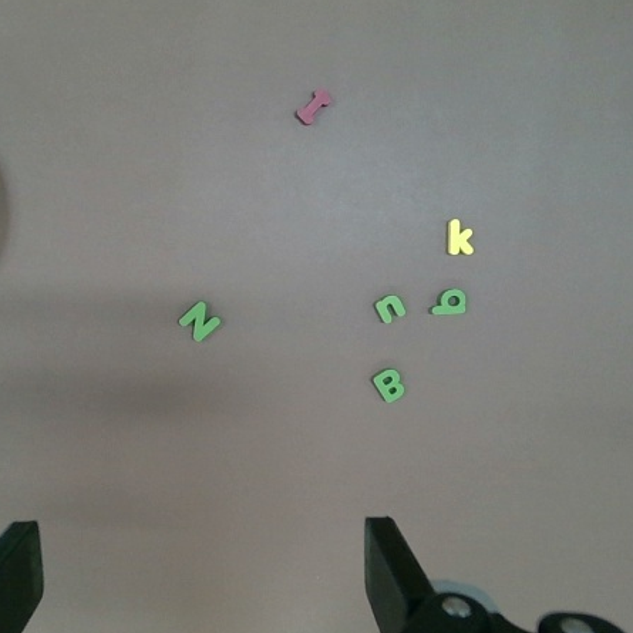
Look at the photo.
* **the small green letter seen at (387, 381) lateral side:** right
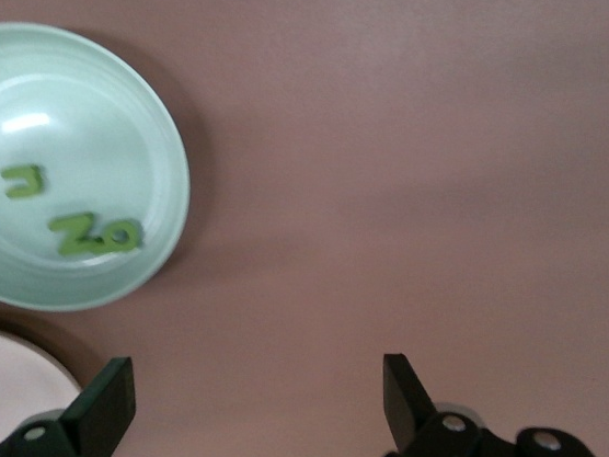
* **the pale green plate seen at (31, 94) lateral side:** left
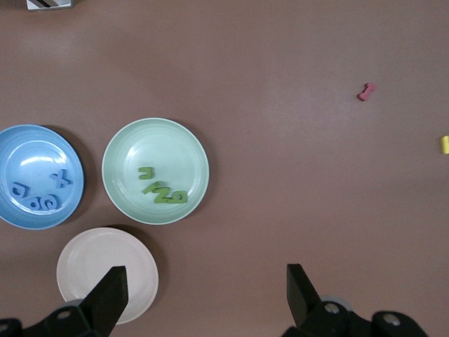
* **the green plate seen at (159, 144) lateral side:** left
